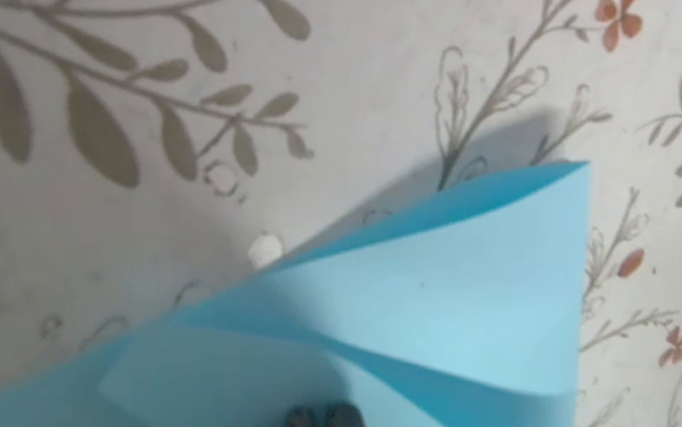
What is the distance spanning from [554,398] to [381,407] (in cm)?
4.9

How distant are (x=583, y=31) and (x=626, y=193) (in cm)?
3.9

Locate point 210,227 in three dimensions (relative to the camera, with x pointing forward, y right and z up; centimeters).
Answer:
(8.1, -1.9, -0.1)

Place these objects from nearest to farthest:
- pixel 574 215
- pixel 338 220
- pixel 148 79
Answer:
pixel 148 79 → pixel 338 220 → pixel 574 215

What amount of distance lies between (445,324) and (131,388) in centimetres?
5.6

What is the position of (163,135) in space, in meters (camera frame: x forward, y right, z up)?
(0.072, -0.023, 0.010)

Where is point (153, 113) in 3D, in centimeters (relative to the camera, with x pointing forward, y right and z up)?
(7.1, -2.4, 1.2)

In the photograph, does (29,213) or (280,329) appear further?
(280,329)

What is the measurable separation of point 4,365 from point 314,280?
0.043 m

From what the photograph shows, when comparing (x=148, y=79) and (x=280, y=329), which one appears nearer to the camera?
(x=148, y=79)

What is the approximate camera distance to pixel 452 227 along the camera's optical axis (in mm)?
102

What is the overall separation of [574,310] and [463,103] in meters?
0.060

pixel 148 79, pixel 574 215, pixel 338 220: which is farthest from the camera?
pixel 574 215

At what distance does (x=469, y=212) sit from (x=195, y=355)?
0.165ft

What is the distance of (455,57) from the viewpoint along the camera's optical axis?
0.288ft

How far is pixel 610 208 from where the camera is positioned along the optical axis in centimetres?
12.1

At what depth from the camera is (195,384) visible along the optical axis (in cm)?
9.1

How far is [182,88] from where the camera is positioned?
0.071m

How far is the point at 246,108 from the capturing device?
0.076 meters

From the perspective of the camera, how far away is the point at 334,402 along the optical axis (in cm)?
10.6

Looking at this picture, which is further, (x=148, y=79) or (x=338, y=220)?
(x=338, y=220)

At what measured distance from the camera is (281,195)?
84 mm

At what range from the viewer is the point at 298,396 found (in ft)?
0.333
